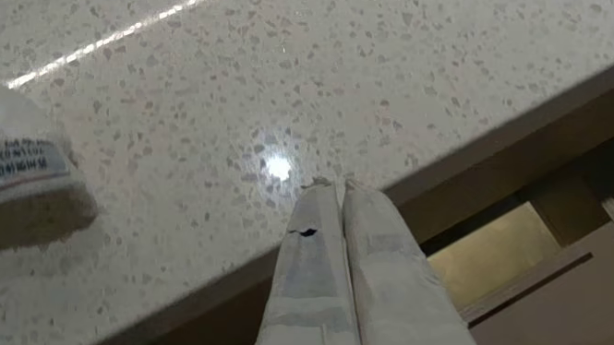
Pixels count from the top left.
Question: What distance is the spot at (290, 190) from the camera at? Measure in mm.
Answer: approximately 227 mm

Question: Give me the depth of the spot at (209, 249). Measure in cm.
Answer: approximately 21.7 cm

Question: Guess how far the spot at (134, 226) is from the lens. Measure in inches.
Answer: approximately 8.6 in

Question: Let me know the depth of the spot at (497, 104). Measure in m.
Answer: approximately 0.244 m

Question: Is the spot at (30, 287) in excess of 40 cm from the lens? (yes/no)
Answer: no

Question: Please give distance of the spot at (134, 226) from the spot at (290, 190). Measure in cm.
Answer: approximately 6.0 cm

